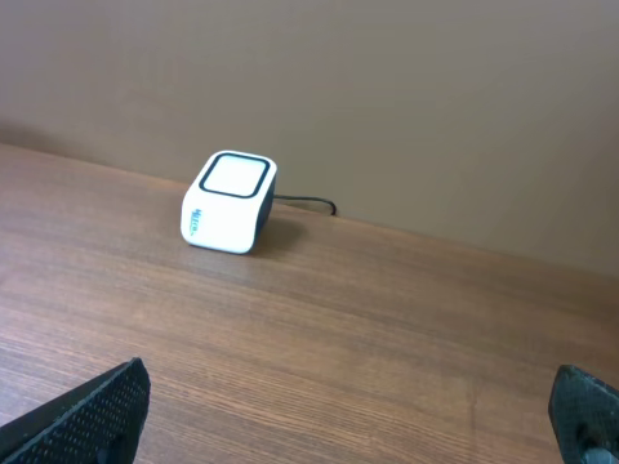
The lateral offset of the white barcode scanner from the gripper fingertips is 14cm left.
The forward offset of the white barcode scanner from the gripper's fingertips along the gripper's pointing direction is 38cm.
